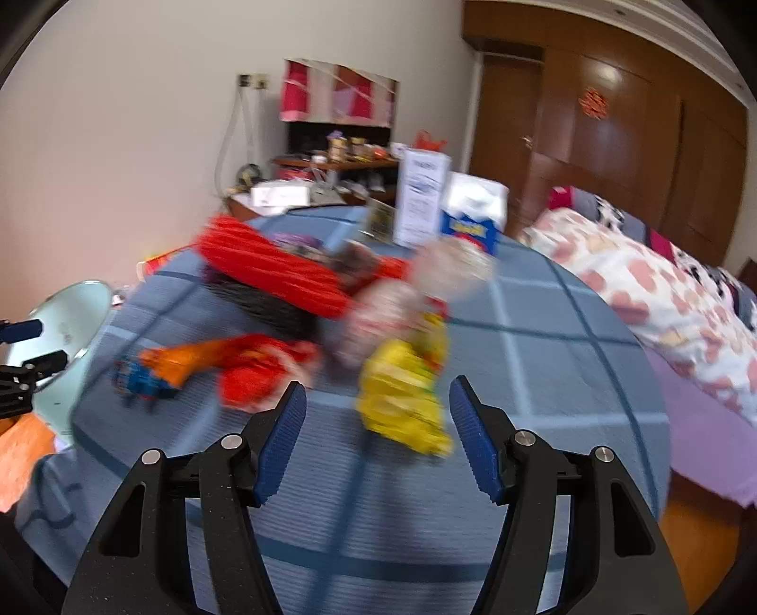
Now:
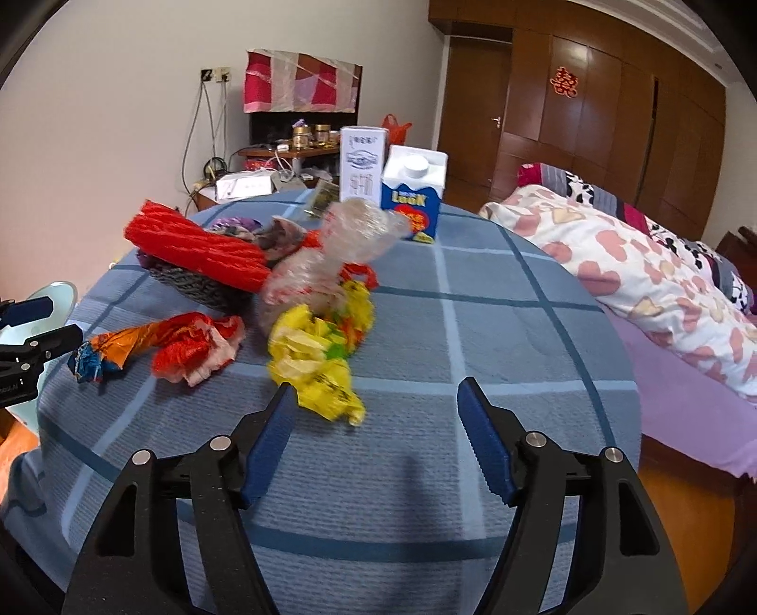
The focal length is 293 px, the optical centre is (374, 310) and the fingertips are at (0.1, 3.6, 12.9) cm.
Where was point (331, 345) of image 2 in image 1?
[424, 381]
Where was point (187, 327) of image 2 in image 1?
[255, 351]
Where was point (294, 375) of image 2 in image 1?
[389, 411]
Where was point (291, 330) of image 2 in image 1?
[388, 366]
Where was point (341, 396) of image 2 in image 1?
[433, 430]
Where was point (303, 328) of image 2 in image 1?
[399, 364]
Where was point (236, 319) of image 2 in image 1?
[312, 346]
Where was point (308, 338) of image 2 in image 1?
[405, 374]
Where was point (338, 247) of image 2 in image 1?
[430, 284]
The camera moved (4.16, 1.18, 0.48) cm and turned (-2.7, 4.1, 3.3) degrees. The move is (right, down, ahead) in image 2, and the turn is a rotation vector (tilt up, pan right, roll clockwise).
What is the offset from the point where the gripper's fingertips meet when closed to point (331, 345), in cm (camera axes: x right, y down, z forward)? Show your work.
In image 1: (424, 381)
Lens distortion: small
Corrected for the turn = (424, 381) rotated by (2.7, -4.1, -3.3) degrees = (406, 364)
Parallax in x = 406 - 331 = 75 px
Pixels from centre = 406 - 374 = 32 px
Depth = (focal length × move right - pixels from centre × move ahead) / parallax = (293 × 4.16 - 32 × 0.48) / 75 = (1218.88 - 15.36) / 75 = 1203.52 / 75 = 16.0 cm
Right of the camera = (x - centre x) × depth / focal length = (331 - 374) × 16.0 / 293 = -2.3 cm
Down from the camera = (y - centre y) × depth / focal length = (345 - 310) × 16.0 / 293 = 1.9 cm
Offset = (right, down, depth) - fingertips = (-2.3, 1.9, 16.0) - (0.1, 3.6, 12.9) = (-2.4, -1.7, 3.1) cm
Between the fingers? no
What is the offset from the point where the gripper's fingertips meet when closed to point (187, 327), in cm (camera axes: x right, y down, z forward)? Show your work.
In image 1: (255, 351)
Lens distortion: too large to triangulate
Depth ≈ 17.9 cm
Right of the camera ≈ -13.4 cm
Down from the camera ≈ 1.2 cm
Offset = (right, down, depth) - fingertips = (-13.4, 1.2, 17.9) - (0.1, 3.6, 12.9) = (-13.5, -2.4, 5.0) cm
Between the fingers? no
